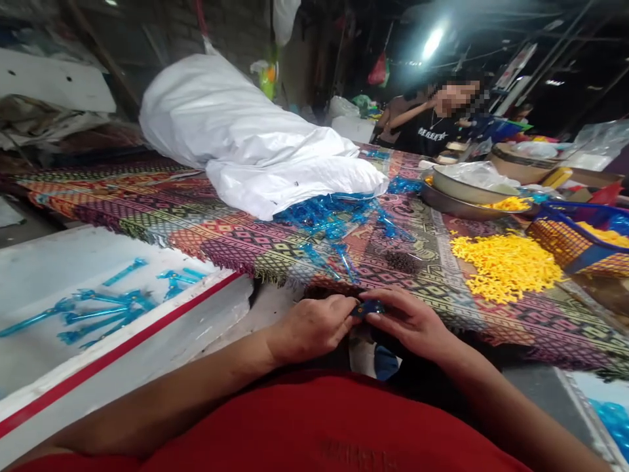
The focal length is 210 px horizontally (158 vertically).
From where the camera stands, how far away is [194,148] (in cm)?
45.6

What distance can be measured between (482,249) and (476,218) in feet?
0.669

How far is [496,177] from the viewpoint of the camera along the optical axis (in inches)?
21.80

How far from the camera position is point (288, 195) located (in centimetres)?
48.7

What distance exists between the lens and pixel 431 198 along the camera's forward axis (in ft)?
2.179

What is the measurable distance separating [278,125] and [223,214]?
0.324 metres

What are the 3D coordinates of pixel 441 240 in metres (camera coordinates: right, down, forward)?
(0.337, 0.017, 0.532)

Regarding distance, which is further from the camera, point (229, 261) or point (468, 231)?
point (468, 231)

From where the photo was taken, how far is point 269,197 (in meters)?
0.468

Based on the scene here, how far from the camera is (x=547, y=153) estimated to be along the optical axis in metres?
0.927

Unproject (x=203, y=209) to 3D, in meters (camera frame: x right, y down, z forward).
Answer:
(-0.273, -0.087, 0.523)

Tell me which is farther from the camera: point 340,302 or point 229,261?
point 229,261

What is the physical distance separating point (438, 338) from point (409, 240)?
0.336 metres

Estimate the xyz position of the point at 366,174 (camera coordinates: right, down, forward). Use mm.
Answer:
(145, -230, 571)

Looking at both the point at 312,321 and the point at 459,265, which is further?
the point at 459,265

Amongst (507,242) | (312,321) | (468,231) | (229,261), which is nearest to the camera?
(312,321)

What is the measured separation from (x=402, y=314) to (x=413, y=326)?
19mm

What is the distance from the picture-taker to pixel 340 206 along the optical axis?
1.922 ft

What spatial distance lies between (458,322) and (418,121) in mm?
1558

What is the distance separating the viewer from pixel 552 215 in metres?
0.518

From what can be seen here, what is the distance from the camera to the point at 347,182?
0.554 m

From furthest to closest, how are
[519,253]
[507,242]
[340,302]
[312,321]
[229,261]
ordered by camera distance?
[507,242] > [519,253] > [229,261] > [340,302] > [312,321]

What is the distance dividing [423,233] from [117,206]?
29.51 inches
